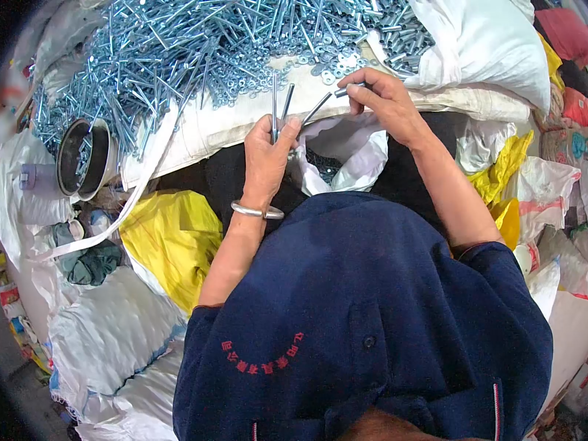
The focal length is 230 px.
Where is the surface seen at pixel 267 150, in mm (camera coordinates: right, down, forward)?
(-37, -94, 295)

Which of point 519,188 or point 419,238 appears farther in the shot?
point 519,188

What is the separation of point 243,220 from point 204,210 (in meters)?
0.311

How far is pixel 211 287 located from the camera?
0.330m

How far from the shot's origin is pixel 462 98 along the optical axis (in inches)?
13.27

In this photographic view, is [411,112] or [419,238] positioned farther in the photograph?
[419,238]

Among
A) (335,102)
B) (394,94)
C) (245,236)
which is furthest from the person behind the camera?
(335,102)

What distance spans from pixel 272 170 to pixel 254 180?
0.027 m

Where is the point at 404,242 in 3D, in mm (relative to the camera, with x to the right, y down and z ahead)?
(132, 27, 250)

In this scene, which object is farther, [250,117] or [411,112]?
[250,117]

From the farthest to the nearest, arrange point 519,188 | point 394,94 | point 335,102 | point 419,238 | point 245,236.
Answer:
point 519,188 → point 335,102 → point 245,236 → point 419,238 → point 394,94

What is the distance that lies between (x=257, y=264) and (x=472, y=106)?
1.797ft

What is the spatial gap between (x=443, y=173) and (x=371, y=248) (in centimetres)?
14.5

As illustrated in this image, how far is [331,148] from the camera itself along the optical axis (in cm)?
85.6

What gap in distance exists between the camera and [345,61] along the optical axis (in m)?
0.346

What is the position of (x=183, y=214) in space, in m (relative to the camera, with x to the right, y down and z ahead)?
(-0.294, -0.014, 0.553)

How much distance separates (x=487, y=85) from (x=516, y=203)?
34.1 cm

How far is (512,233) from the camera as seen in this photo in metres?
0.426

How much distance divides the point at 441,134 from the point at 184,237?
0.726 metres

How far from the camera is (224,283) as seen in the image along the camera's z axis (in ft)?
1.059

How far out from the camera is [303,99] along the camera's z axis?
0.376 metres

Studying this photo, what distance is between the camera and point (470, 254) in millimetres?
243

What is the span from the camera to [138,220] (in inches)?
21.04
